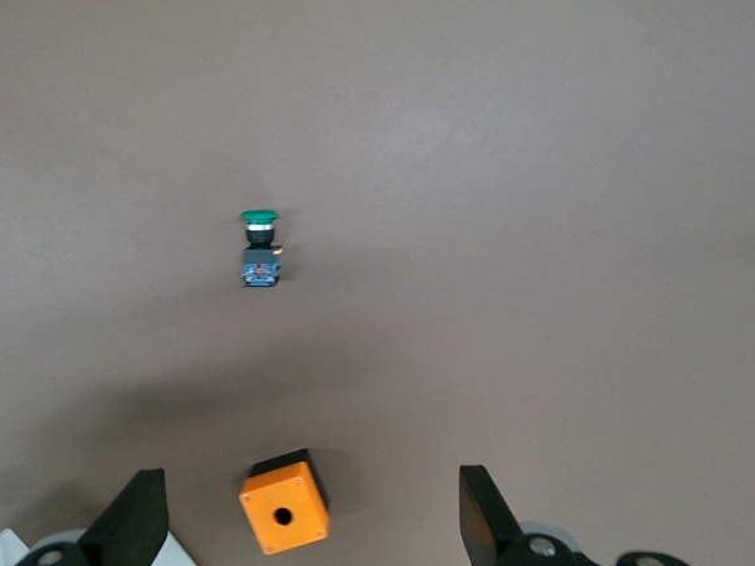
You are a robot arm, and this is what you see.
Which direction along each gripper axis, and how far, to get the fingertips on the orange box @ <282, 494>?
Left: 0.054 m; down: 0.195 m; forward: 0.345 m.
